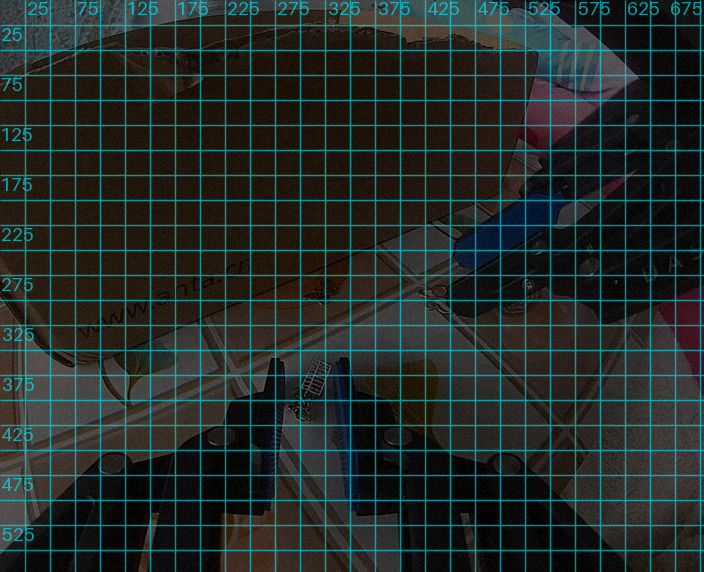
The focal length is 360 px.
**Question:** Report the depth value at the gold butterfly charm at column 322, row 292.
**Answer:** 16.5 centimetres

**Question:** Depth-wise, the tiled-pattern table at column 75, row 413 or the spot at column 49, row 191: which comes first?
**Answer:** The spot at column 49, row 191

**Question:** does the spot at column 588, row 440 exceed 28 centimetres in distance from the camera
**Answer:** No

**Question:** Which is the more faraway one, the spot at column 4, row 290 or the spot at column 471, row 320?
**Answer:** The spot at column 471, row 320

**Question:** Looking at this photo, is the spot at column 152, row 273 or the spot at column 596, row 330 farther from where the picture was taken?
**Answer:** The spot at column 596, row 330

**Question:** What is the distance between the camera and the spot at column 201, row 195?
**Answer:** 10.8 centimetres

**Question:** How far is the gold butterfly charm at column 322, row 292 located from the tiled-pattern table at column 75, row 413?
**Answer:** 12.3 centimetres

